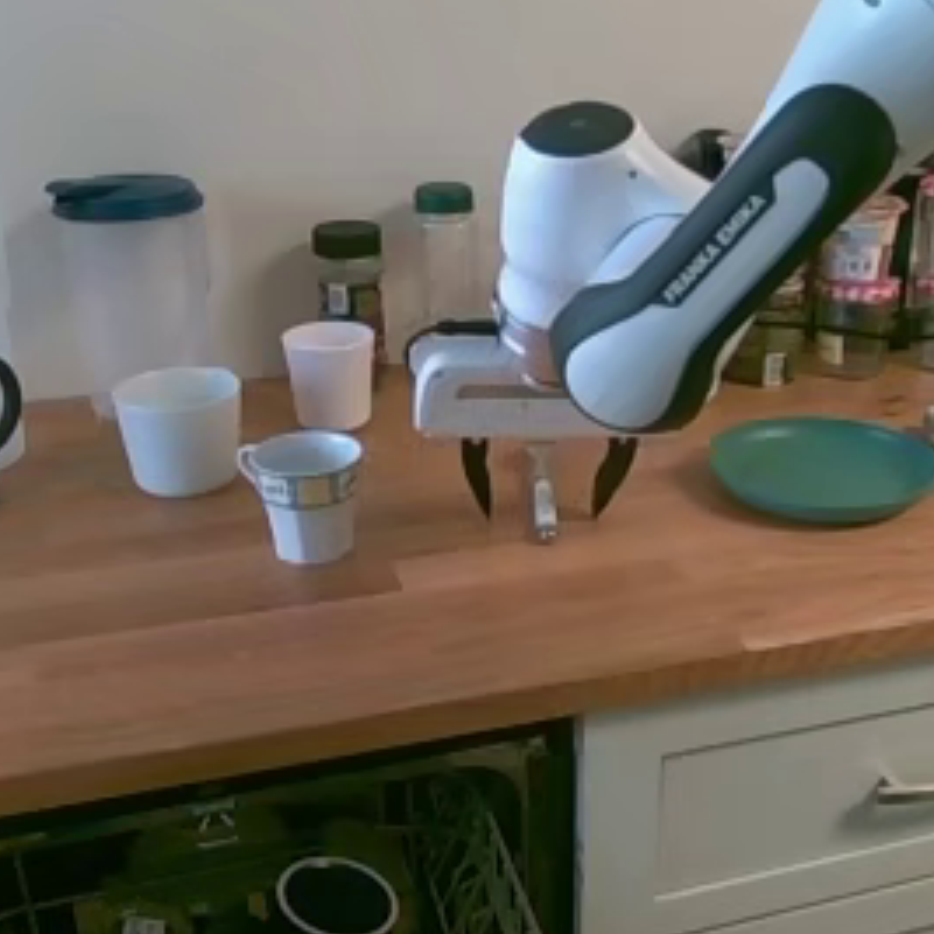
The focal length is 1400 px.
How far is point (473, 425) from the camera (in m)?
1.001
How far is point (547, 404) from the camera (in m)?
0.989
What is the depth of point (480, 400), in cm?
98.4
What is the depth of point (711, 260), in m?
0.730
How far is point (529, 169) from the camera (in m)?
0.835
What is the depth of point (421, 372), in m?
0.965
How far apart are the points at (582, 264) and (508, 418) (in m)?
0.165
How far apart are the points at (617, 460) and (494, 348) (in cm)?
14.1
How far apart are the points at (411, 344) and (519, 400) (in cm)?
8.6
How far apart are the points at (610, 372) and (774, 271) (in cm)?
11.4
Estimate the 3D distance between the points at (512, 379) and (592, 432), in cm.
7.8
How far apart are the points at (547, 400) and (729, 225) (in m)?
0.294
